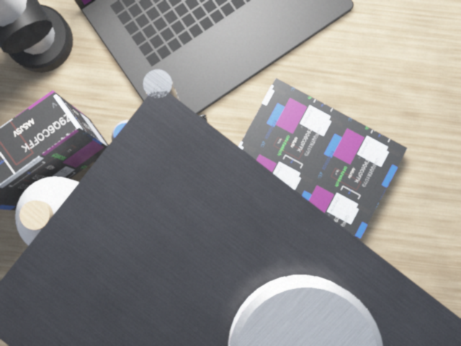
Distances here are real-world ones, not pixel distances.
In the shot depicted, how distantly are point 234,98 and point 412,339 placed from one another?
0.65 metres

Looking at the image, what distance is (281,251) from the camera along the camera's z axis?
0.41m

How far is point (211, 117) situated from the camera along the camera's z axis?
101.3 cm

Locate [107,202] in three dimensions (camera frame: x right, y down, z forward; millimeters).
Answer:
(-74, 18, 409)

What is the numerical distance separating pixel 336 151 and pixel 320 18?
0.666ft

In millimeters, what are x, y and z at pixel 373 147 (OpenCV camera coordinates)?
(205, -37, 977)

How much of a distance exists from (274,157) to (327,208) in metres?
0.10

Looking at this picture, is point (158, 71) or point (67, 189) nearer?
point (158, 71)

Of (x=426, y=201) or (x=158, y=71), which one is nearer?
(x=158, y=71)

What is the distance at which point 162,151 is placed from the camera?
412mm

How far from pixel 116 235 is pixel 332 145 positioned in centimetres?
61.3

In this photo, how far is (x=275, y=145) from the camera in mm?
977

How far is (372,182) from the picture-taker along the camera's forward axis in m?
0.97

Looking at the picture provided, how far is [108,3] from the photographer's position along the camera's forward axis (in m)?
1.01

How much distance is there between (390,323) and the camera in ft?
1.33

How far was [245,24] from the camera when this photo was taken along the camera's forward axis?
101.2cm

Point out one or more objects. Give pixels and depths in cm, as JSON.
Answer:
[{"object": "box", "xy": [45, 146], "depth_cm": 79.1}]
